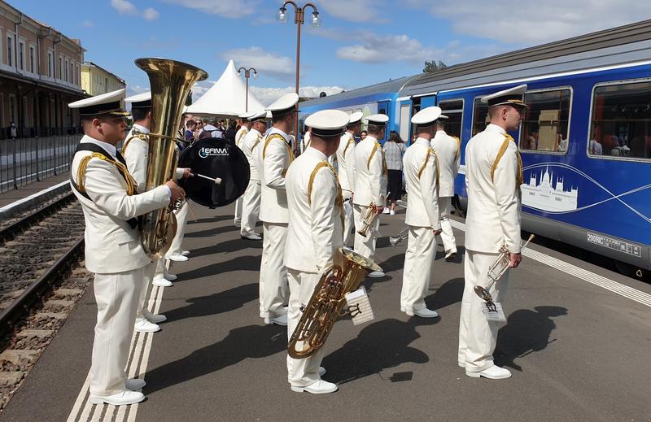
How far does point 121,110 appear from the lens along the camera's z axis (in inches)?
136

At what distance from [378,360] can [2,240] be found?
6747mm

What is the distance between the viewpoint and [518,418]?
3.51 metres

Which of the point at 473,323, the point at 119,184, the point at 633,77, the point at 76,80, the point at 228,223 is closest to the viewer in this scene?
the point at 119,184

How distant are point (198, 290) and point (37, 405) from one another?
269 centimetres

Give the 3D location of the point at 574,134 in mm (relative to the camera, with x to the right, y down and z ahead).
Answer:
(3627, -1116, 7848)

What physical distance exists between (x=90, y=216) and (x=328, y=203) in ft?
4.91

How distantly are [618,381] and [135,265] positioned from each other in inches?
142

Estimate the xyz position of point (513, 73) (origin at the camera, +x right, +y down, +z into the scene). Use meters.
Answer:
(3.37, -2.46, 9.62)

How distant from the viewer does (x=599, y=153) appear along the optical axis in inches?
290

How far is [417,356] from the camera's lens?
4453 millimetres

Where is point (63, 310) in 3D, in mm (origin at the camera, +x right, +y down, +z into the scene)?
(-2653, 1004, 5438)

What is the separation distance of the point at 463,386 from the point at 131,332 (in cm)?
237

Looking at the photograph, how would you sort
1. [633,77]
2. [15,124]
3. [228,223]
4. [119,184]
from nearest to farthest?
[119,184] → [633,77] → [228,223] → [15,124]

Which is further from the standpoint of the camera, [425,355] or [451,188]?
[451,188]

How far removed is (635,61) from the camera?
681 cm

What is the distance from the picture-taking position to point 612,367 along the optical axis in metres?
4.32

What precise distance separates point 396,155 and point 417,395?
8.90 metres

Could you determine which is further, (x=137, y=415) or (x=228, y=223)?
(x=228, y=223)

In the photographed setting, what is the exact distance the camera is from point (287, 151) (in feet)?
17.0

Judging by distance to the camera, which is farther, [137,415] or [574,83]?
[574,83]

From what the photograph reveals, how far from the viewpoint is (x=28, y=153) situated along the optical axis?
16094mm

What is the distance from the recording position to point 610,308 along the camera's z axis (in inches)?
226
